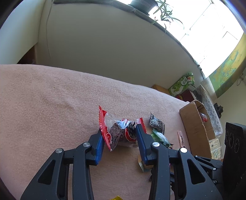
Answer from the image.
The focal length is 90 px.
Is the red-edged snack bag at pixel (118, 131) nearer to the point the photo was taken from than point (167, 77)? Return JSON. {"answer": true}
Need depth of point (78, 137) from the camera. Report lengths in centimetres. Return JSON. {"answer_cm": 10.5}
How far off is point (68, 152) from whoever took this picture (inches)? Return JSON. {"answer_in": 2.7}
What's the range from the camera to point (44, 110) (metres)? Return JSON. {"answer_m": 0.097}
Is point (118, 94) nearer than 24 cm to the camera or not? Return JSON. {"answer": true}
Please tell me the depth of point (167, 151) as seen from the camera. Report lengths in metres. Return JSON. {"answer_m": 0.066}
